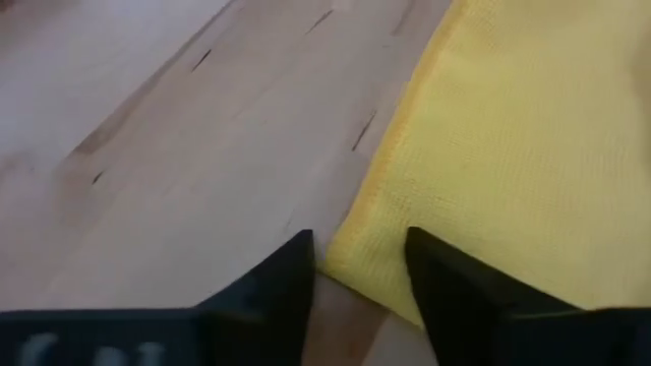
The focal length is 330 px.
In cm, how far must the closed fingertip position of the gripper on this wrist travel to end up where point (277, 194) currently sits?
3.2

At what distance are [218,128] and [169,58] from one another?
0.137 feet

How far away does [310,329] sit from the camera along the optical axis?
0.310ft

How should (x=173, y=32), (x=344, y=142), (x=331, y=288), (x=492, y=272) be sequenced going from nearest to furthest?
(x=492, y=272) → (x=331, y=288) → (x=344, y=142) → (x=173, y=32)

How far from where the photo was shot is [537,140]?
0.378 ft

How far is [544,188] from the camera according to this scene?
10.9cm

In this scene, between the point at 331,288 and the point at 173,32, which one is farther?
the point at 173,32

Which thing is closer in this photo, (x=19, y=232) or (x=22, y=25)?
(x=19, y=232)

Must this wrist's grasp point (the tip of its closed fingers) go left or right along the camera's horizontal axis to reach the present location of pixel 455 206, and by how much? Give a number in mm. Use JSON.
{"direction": "right", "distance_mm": 31}

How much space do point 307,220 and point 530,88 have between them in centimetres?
9.7

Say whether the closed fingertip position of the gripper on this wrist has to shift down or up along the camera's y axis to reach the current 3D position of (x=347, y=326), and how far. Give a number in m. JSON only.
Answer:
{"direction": "down", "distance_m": 0.021}

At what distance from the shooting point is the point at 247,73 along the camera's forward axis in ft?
0.432

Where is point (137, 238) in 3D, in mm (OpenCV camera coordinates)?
(-62, 17, 107)

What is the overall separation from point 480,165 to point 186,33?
0.426 ft

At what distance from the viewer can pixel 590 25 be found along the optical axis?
0.437 ft

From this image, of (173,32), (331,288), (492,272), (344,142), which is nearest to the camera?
(492,272)

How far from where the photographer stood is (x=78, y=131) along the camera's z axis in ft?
0.399

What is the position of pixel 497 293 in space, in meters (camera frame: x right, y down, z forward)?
(0.032, 0.021, 0.063)

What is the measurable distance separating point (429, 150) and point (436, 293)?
0.168 ft

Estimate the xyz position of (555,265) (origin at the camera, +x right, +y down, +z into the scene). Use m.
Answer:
(0.070, 0.024, 0.100)

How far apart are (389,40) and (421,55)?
15mm

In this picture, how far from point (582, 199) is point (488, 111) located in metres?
0.043

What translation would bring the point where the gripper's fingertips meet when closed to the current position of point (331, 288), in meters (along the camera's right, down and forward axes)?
(-0.009, 0.011, -0.011)

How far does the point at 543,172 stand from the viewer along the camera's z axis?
0.364 feet

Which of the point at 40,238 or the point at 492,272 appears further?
the point at 40,238

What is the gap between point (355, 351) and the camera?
0.093 metres

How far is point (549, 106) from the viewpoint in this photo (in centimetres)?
12.0
